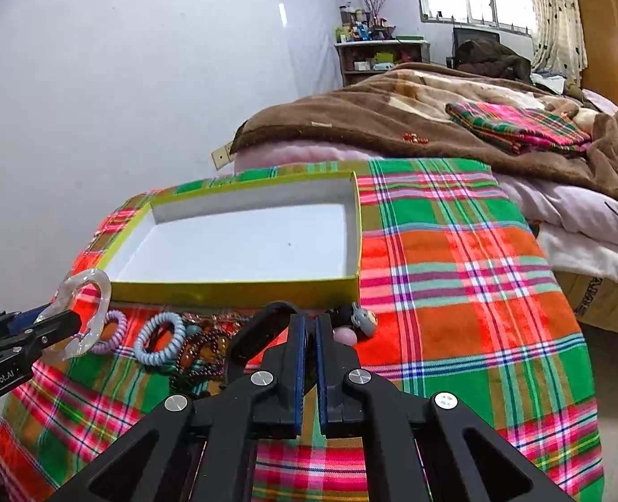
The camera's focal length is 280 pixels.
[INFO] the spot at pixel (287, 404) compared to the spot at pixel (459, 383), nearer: The spot at pixel (287, 404).
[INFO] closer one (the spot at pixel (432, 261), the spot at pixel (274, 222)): The spot at pixel (432, 261).
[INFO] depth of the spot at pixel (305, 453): 12.4 cm.
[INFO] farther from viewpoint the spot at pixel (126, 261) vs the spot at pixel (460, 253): The spot at pixel (126, 261).
